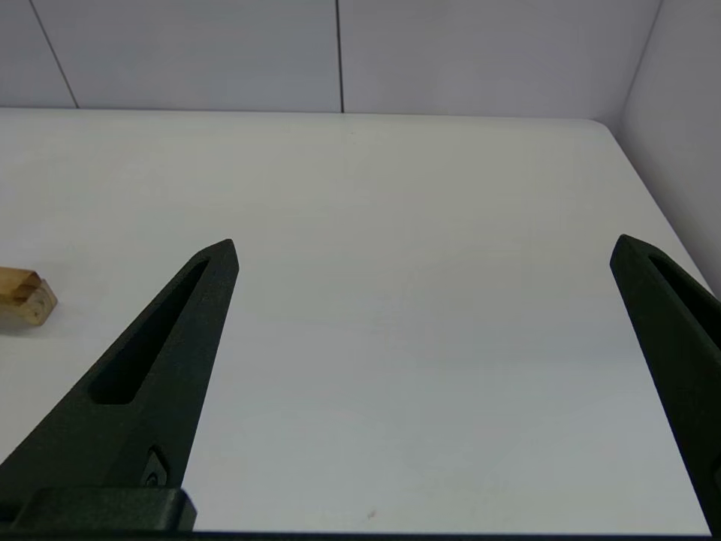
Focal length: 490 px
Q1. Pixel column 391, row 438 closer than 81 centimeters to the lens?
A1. Yep

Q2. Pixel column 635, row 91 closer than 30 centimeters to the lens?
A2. Nope

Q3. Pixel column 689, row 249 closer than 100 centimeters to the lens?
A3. Yep

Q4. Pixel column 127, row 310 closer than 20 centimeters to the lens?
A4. Nope

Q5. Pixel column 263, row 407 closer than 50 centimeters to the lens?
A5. Yep

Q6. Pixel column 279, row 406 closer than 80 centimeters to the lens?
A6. Yep

